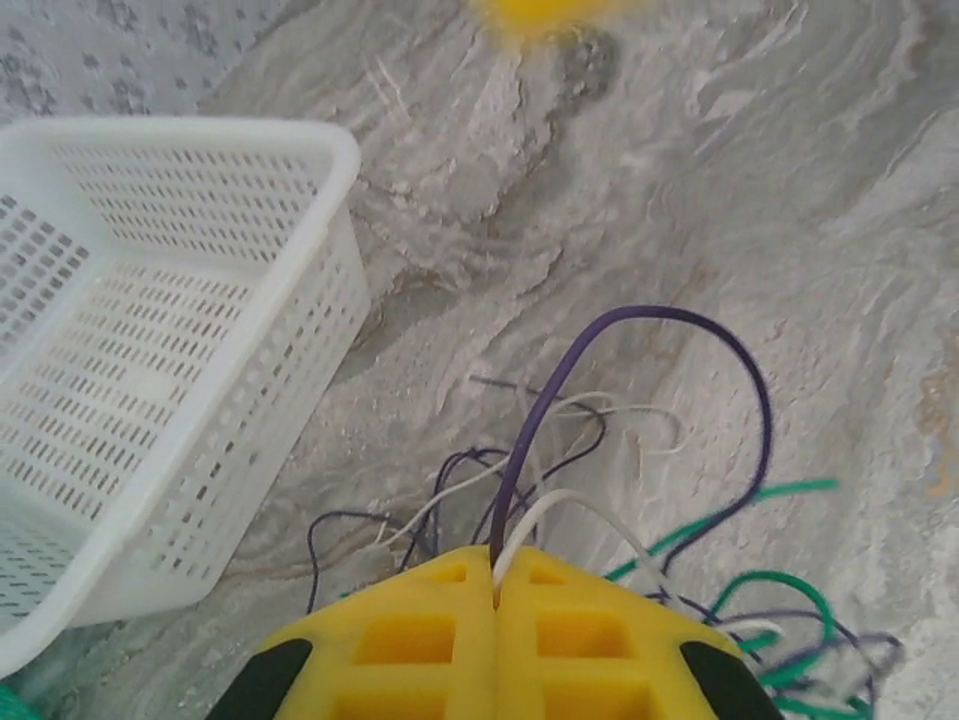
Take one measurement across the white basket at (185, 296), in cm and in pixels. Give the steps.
Real size ~ 26.2 cm
Edge pixels: (185, 119), (185, 605)
Size in pixels = 605 - 119 = 486 px
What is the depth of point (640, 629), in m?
0.066
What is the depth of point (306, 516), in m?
0.301
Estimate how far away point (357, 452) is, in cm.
31.2
